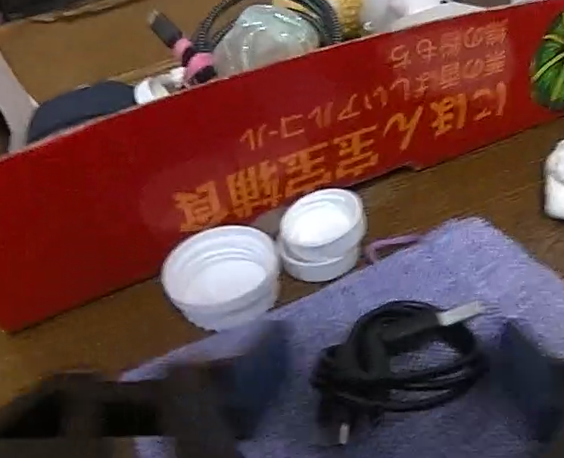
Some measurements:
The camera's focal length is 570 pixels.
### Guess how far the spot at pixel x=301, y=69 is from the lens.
Roughly 7.4 in

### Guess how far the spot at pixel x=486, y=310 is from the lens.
Roughly 6.4 in

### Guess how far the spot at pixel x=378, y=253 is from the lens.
Roughly 8.0 in

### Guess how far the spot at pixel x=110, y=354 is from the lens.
Roughly 7.4 in

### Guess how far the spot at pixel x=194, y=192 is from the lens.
Roughly 7.8 in

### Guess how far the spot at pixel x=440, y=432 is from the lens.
Roughly 5.5 in

